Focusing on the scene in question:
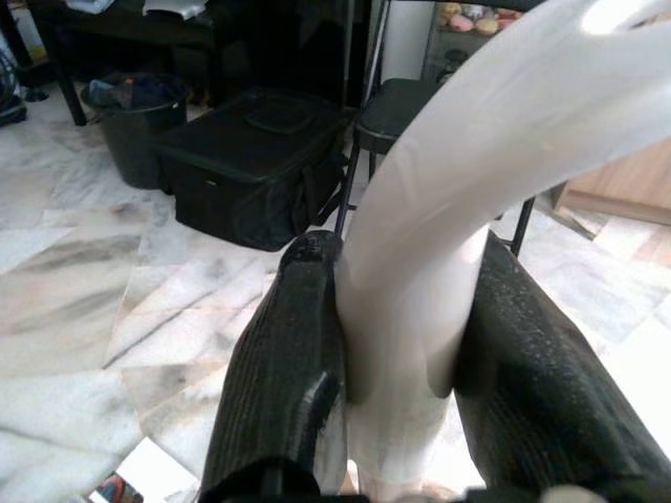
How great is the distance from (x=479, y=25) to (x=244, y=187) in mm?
886

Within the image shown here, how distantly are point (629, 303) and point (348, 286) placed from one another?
1204mm

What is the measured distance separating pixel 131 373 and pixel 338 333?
0.887 meters

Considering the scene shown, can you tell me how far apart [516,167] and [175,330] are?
922 millimetres

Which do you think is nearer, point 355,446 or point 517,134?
point 517,134

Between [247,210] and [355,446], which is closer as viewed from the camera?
[355,446]

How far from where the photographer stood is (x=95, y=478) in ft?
2.222

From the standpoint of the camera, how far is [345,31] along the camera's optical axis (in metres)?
1.158

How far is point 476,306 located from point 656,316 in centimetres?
119.8

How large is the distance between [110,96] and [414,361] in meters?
1.277

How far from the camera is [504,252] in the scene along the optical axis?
7.5 centimetres

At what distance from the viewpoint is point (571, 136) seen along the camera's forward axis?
0.202 ft

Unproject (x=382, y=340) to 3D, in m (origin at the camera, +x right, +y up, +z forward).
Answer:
(0.007, -0.014, 0.063)

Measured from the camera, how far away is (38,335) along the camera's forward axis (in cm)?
86.1

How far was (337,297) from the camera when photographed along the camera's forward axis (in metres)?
0.065

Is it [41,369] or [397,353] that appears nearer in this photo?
[397,353]

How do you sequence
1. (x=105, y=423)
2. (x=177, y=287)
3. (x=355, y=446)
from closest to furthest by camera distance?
(x=355, y=446) → (x=105, y=423) → (x=177, y=287)

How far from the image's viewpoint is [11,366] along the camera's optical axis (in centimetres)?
81.4

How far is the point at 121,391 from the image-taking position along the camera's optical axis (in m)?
0.788

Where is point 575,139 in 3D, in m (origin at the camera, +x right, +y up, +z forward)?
(0.035, 0.015, 0.062)

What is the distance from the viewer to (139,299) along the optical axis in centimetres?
94.0

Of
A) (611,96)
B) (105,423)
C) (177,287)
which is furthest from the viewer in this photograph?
(177,287)

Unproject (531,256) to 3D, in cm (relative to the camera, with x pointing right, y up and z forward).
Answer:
(52.4, -3.2, 113.6)
